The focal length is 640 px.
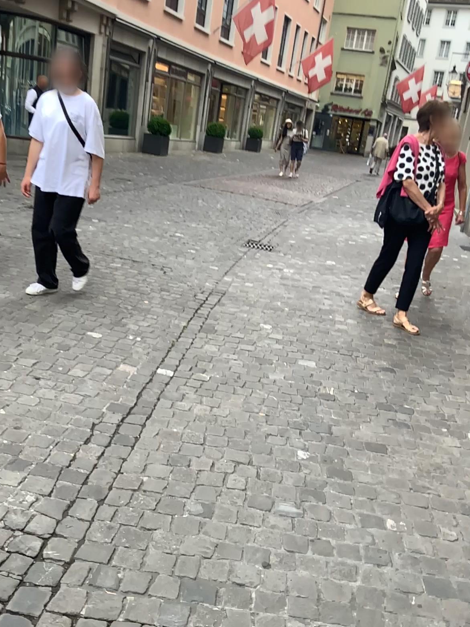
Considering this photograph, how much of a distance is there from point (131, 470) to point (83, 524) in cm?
40

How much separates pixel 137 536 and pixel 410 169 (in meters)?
3.68

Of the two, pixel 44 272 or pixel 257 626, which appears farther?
pixel 44 272

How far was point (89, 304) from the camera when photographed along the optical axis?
4.44 m

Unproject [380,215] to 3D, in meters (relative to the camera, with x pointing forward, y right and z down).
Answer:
(5.00, 1.14, -0.77)

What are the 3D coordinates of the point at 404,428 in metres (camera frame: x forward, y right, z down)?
(3.18, 0.84, 0.57)

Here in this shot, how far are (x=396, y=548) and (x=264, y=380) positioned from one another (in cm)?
151

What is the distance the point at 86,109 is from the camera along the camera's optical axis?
4140mm

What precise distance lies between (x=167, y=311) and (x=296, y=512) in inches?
98.2

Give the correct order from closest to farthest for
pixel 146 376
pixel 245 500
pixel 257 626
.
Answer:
pixel 257 626 → pixel 245 500 → pixel 146 376

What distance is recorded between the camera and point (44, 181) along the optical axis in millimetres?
4222

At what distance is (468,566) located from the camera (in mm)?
2152

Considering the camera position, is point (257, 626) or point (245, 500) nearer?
point (257, 626)

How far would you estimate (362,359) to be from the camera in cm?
414

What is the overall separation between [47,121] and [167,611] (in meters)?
3.33

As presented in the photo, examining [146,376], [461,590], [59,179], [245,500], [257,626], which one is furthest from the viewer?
[59,179]

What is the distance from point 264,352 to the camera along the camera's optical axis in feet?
13.2

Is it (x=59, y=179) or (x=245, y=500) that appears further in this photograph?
(x=59, y=179)

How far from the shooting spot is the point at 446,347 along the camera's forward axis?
15.3 feet

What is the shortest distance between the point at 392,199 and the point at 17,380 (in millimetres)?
3169

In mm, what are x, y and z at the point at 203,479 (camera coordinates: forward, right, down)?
(2490, -122, 648)

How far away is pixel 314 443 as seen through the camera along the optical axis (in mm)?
2900

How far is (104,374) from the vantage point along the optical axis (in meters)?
3.35
